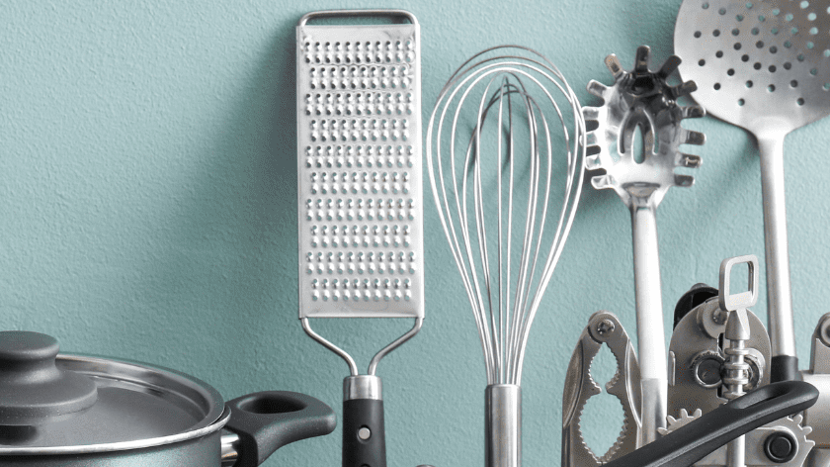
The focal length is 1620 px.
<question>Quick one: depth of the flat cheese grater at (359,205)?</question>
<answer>about 0.91 m</answer>
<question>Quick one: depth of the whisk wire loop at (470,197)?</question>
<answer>about 0.95 m</answer>
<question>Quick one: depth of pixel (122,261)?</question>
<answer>about 0.94 m</answer>
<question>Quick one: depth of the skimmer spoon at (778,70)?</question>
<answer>about 0.93 m</answer>
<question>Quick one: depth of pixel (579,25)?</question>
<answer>about 0.94 m</answer>
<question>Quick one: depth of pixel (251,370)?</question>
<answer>about 0.95 m</answer>
